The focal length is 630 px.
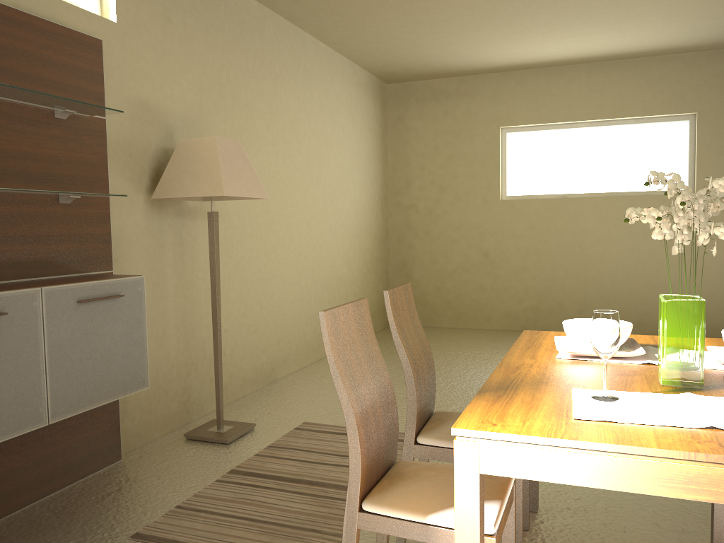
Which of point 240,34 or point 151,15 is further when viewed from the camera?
point 240,34

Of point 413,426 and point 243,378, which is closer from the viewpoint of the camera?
point 413,426

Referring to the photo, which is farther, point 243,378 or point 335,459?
point 243,378

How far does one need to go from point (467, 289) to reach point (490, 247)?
568 millimetres

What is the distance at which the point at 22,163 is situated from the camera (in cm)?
284

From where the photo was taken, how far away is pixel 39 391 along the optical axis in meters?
2.53

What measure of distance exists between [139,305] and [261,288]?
1.87 m

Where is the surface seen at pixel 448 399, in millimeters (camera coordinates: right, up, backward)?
(624, -925, -4520)

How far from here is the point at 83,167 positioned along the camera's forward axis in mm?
3169

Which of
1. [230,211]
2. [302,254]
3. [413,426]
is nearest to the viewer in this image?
[413,426]

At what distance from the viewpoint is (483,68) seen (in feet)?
23.0

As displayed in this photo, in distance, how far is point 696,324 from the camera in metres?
1.73

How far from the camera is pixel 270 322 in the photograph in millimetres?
5047

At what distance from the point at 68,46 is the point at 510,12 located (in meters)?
3.54

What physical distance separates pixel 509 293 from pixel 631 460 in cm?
615

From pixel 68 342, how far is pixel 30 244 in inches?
21.9

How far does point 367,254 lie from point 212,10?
3.42 m

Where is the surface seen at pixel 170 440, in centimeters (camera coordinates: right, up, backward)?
(-114, -101, -375)

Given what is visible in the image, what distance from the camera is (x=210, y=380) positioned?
4.28 metres

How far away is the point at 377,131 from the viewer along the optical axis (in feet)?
24.3

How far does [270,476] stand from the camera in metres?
3.17

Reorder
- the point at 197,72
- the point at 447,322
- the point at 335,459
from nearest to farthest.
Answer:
the point at 335,459, the point at 197,72, the point at 447,322

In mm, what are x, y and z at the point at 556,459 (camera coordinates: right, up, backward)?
(426, -412, -1371)
